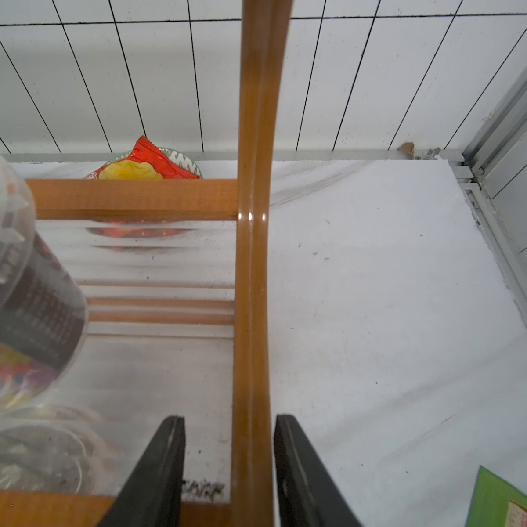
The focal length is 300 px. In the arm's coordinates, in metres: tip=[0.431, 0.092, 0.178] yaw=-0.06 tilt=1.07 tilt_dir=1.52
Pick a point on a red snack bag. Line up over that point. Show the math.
Red snack bag: pixel (147, 164)
Going straight down, the gripper lands at: (232, 432)
Gap right in the picture ≈ -0.092 m
Gap up in the picture ≈ 0.242 m
Picture right, in the arm's axes = (cos(yaw), sin(yaw)) = (cos(-0.06), sin(-0.06)) = (0.998, -0.060)
Picture up, in the arm's axes = (-sin(yaw), cos(yaw)) = (0.060, 0.998)
Move = gap right * picture right + gap up * picture up = -0.092 * (0.998, -0.060) + 0.242 * (0.060, 0.998) = (-0.077, 0.247) m
Target = tip + move = (0.431, 0.092) + (-0.077, 0.247) = (0.354, 0.339) m
Distance to move = sqrt((-0.077)^2 + 0.247^2) = 0.259 m
Lined up before the move (within 0.02 m)? 0.259 >= 0.02, so no
